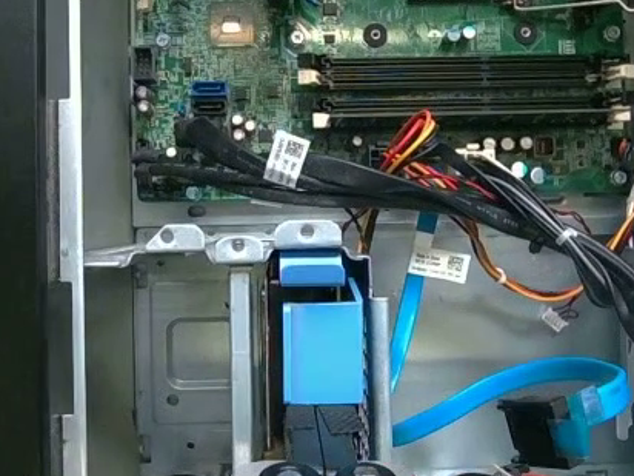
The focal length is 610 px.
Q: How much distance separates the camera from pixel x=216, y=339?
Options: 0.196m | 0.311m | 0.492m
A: 0.311m
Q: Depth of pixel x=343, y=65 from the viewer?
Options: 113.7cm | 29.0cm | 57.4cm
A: 29.0cm
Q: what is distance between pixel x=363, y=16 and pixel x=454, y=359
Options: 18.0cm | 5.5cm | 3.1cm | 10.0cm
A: 18.0cm
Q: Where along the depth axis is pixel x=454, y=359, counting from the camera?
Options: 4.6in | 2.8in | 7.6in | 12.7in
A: 12.7in
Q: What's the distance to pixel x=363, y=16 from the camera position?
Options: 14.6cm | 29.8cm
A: 29.8cm
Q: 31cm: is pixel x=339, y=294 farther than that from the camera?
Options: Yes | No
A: No
